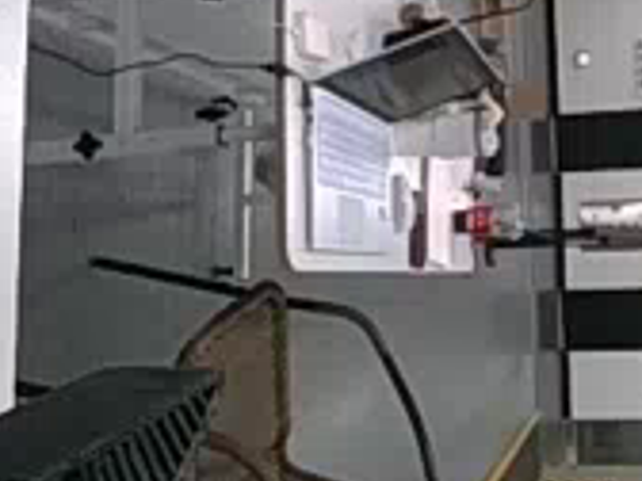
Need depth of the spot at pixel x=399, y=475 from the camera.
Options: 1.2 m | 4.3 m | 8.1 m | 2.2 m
4.3 m
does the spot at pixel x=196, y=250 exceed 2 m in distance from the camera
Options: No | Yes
Yes
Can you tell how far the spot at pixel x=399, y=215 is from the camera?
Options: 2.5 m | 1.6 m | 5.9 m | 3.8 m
1.6 m
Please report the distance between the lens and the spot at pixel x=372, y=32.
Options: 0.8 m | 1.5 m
1.5 m
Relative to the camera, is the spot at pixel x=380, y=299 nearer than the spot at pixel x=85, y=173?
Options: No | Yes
No
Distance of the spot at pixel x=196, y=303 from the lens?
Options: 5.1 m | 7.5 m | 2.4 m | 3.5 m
2.4 m
